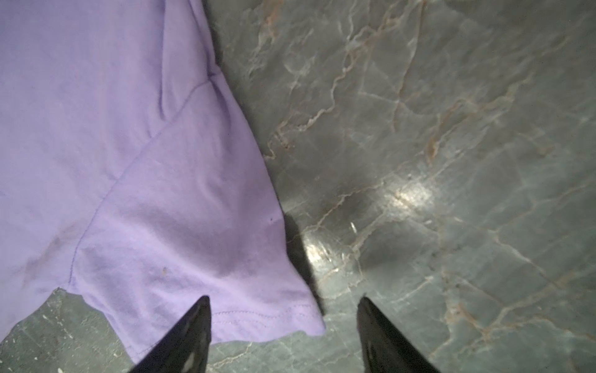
(1) Please estimate the fingertips' distance from the cloth at pixel (141, 218).
Solution: 9.4 centimeters
